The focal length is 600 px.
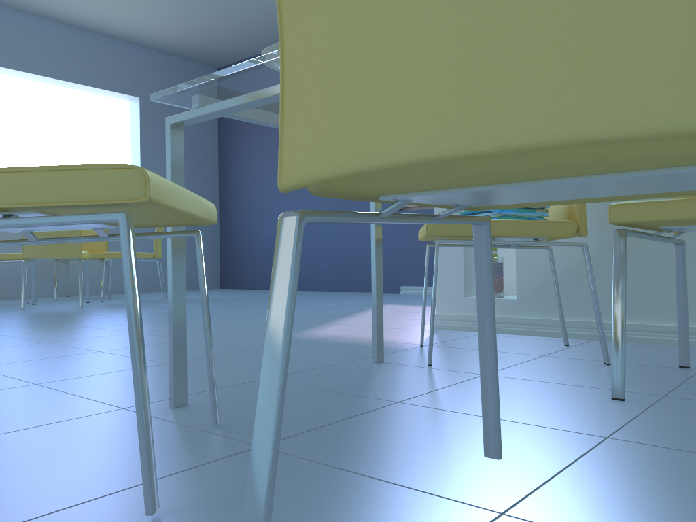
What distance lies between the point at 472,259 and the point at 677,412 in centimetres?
137

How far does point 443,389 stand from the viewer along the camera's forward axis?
128 cm

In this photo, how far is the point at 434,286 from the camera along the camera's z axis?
5.09ft

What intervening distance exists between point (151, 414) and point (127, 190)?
23.3 inches

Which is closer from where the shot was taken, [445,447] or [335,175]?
[335,175]

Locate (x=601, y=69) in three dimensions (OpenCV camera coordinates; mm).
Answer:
(136, -102, 322)

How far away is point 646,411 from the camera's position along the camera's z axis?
1.07 metres

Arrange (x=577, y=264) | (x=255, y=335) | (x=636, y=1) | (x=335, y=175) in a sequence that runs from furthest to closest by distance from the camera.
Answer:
(x=255, y=335) > (x=577, y=264) > (x=335, y=175) > (x=636, y=1)

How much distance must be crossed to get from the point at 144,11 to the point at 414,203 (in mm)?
5415

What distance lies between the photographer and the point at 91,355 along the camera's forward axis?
1.83 m

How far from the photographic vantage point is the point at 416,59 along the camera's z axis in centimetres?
39

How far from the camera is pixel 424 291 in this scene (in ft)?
6.28

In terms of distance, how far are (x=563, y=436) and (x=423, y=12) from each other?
0.75 m

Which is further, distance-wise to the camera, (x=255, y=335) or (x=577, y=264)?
(x=255, y=335)

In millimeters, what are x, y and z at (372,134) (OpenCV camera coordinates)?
(17, -87, 413)

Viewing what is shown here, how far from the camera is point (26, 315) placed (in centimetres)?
340

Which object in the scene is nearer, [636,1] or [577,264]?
[636,1]

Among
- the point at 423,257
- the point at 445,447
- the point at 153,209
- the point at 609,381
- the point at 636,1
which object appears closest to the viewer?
the point at 636,1

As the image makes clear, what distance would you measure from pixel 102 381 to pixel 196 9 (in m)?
4.62

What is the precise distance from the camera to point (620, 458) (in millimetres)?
819

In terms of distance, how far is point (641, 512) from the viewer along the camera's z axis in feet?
2.11

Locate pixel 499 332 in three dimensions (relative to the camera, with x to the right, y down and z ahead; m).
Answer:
(0.56, 0.26, 2.23)

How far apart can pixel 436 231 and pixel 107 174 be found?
103cm
